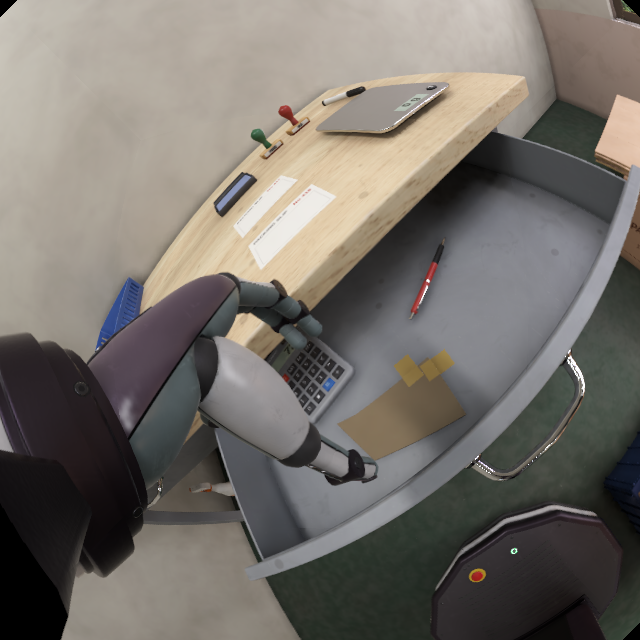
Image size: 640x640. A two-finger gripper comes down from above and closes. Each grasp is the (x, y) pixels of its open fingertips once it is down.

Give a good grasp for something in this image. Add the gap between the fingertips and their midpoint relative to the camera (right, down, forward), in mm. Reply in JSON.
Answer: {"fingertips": [[421, 273], [441, 277]], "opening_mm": 32, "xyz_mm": [156, -62, 346]}

